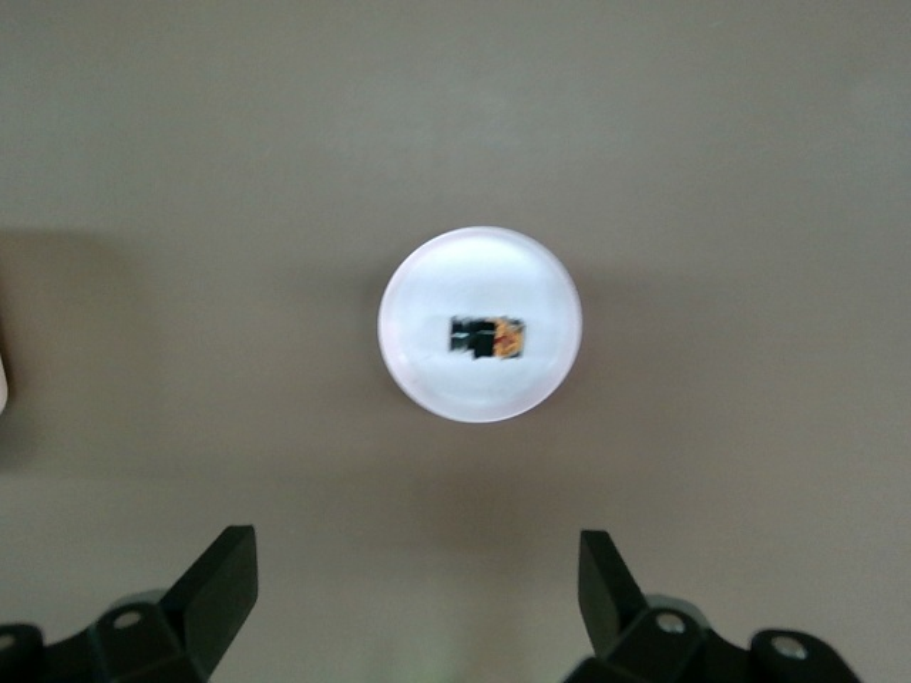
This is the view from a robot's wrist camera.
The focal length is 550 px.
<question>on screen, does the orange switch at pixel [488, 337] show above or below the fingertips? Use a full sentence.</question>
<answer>The orange switch at pixel [488, 337] appears above the fingertips in the camera image.</answer>
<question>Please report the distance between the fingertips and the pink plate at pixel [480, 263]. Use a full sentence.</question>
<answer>The Euclidean distance from the gripper fingertips to the pink plate at pixel [480, 263] is 36.5 centimetres.</answer>
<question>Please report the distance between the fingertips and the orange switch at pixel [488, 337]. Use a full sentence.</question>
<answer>The Euclidean distance from the gripper fingertips to the orange switch at pixel [488, 337] is 36.2 centimetres.</answer>
